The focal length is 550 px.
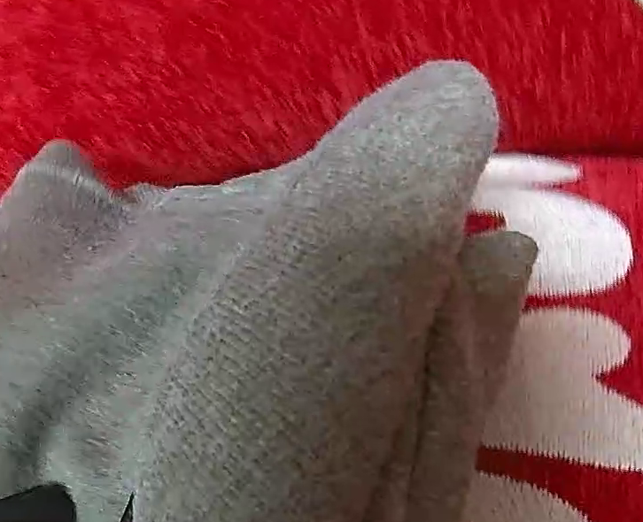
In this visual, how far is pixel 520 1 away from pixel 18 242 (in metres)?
0.203

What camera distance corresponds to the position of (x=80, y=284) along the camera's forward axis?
0.533ft

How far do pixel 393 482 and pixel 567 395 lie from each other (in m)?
0.104

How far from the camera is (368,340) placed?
0.269 ft

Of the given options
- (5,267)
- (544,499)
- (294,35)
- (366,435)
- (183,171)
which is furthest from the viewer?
(183,171)

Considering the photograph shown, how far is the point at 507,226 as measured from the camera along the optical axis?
0.220m

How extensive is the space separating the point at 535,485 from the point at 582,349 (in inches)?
2.07

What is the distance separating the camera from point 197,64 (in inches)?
8.97

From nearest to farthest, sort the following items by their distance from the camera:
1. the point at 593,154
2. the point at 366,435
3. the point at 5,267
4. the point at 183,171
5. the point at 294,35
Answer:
the point at 366,435, the point at 5,267, the point at 294,35, the point at 593,154, the point at 183,171

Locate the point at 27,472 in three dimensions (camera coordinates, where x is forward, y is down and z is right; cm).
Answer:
(12.5, 5.5, -7.9)

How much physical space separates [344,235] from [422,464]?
0.040m

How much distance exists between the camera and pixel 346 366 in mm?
79

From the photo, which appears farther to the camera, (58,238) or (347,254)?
(58,238)

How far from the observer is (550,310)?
18.6cm

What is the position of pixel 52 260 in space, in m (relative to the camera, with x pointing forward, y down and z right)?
(0.171, -0.003, -0.091)

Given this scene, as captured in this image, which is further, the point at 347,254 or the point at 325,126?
the point at 325,126

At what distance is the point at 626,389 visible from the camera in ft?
0.507

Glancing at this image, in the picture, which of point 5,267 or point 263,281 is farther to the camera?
point 5,267

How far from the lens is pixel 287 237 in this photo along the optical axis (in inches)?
3.56

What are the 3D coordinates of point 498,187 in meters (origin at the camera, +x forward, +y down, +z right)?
(0.240, -0.036, 0.081)

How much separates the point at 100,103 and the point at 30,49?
0.047 metres

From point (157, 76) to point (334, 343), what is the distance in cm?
19.7

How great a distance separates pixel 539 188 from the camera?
234mm
